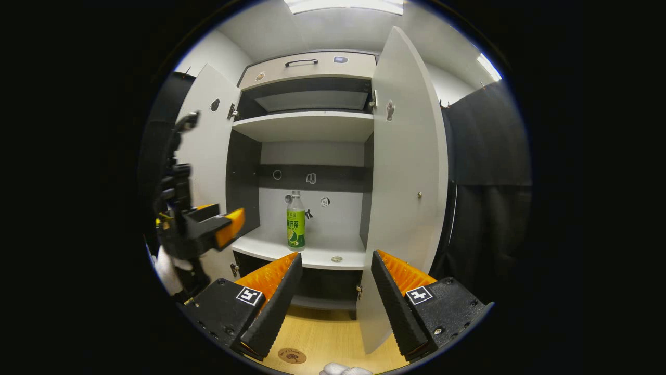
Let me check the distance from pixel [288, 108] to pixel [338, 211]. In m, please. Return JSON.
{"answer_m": 0.617}
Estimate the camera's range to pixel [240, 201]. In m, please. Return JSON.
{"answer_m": 0.522}
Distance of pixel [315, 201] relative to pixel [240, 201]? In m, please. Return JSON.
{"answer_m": 0.313}
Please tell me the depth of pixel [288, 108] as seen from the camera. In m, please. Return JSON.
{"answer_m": 0.617}
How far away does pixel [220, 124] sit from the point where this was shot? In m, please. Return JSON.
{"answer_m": 0.343}
